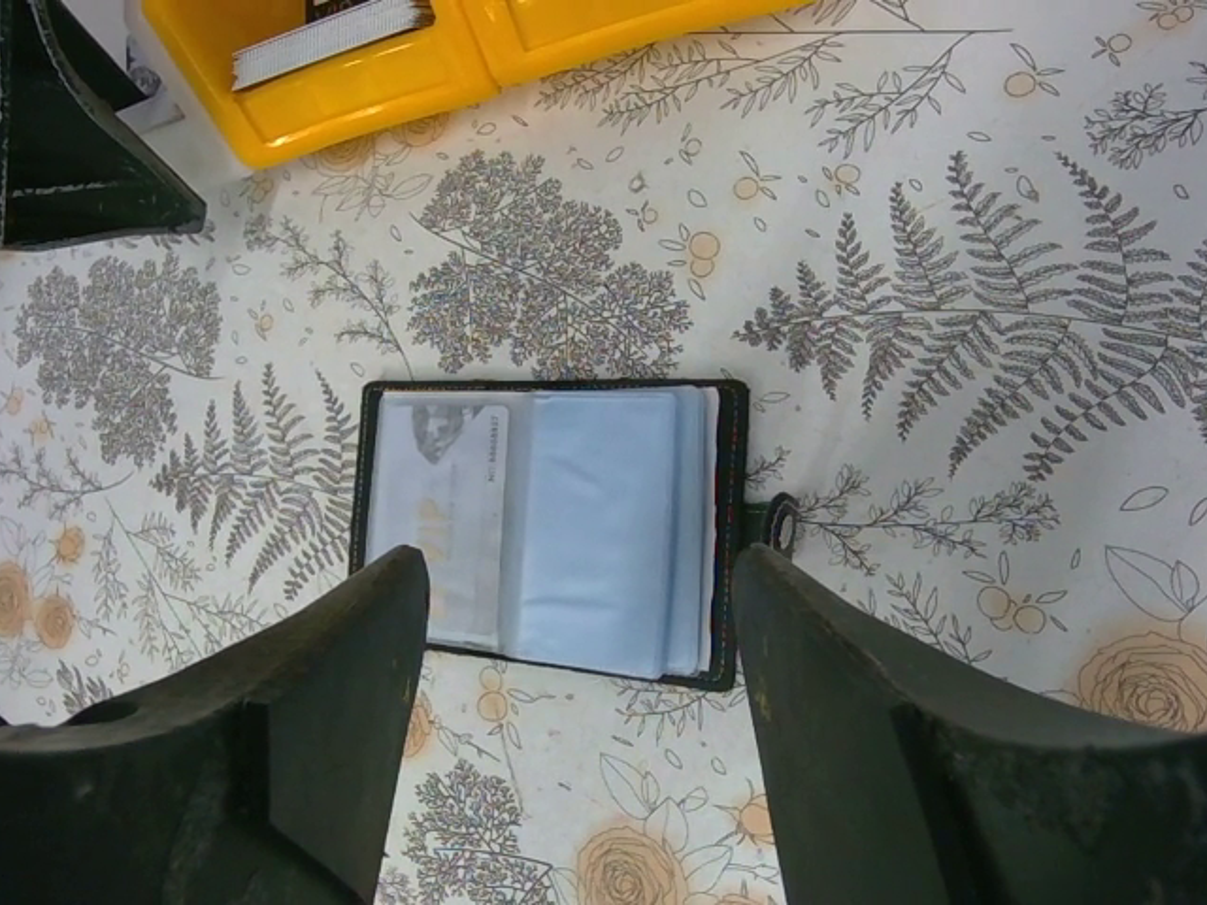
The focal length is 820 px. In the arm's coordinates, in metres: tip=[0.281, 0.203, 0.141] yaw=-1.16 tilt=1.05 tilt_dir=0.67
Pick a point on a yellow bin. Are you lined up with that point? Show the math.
Yellow bin: at (500, 42)
Where the gripper would land if lowered vertically: (750, 562)
Offset right in the image ≈ -0.071 m
Offset up in the image ≈ 0.179 m
Image right, in the arm's axes = (cos(yaw), sin(yaw)) = (cos(-1.16), sin(-1.16)) = (0.399, -0.917)
Image up, in the arm's axes = (-sin(yaw), cos(yaw)) = (0.917, 0.399)
Move = offset right · image right + offset up · image up = -0.071 · (0.399, -0.917) + 0.179 · (0.917, 0.399) = (0.136, 0.137) m
Target = tip + move = (0.281, 0.203) + (0.136, 0.137) = (0.417, 0.340) m
Length of the move = √(0.136² + 0.137²) = 0.193 m
Lined up (within 0.02 m)? 0.193 ≥ 0.02, so no
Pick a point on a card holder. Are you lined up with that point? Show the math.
Card holder: at (706, 674)
Where the gripper would land if lowered vertically: (750, 562)
Offset right in the image ≈ -0.015 m
Offset up in the image ≈ -0.036 m
Image right, in the arm's axes = (cos(yaw), sin(yaw)) = (cos(-1.16), sin(-1.16)) = (0.399, -0.917)
Image up, in the arm's axes = (-sin(yaw), cos(yaw)) = (0.917, 0.399)
Move = offset right · image right + offset up · image up = -0.015 · (0.399, -0.917) + (-0.036) · (0.917, 0.399) = (-0.039, -0.001) m
Target = tip + move = (0.281, 0.203) + (-0.039, -0.001) = (0.242, 0.202) m
Length of the move = √((-0.039)² + (-0.001)²) = 0.039 m
Lined up (within 0.02 m)? 0.039 ≥ 0.02, so no
